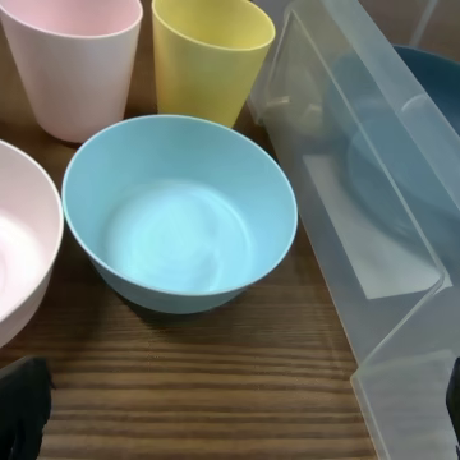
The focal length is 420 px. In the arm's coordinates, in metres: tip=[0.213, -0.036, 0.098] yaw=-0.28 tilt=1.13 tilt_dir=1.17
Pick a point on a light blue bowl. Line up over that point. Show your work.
Light blue bowl: at (180, 199)
Going straight down, the gripper lands at: (183, 458)
Error right in the image ≈ -0.017 m
Error up in the image ≈ 0.146 m
Image right, in the arm's axes = (cos(yaw), sin(yaw)) = (cos(-0.28), sin(-0.28)) = (0.961, -0.276)
Image up, in the arm's axes = (-sin(yaw), cos(yaw)) = (0.276, 0.961)
Move = error right × image right + error up × image up = -0.017 × (0.961, -0.276) + 0.146 × (0.276, 0.961) = (0.024, 0.145) m
Target = tip + move = (0.213, -0.036) + (0.024, 0.145) = (0.237, 0.109) m
Length of the move = √(0.024² + 0.145²) = 0.147 m
Already lined up (within 0.02 m)? 0.147 ≥ 0.02, so no
